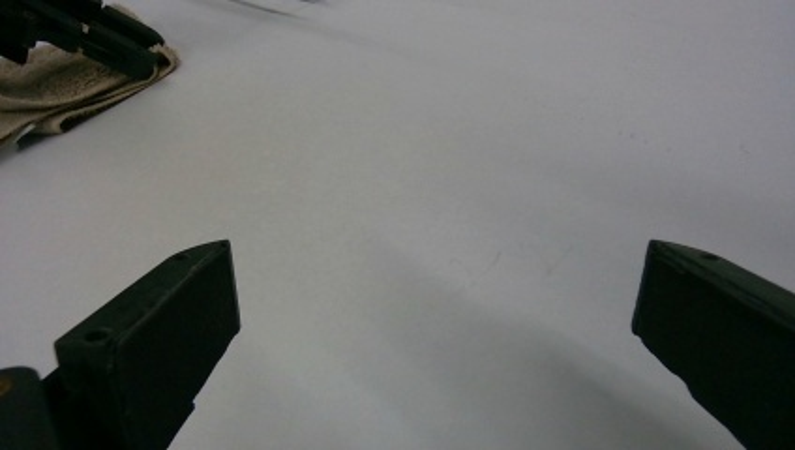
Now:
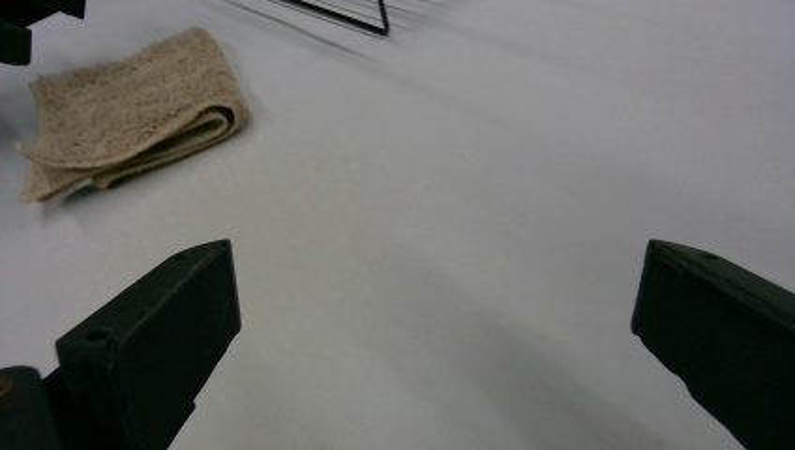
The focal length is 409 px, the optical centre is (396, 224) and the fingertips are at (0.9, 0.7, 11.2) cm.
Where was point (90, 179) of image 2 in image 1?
[35, 123]
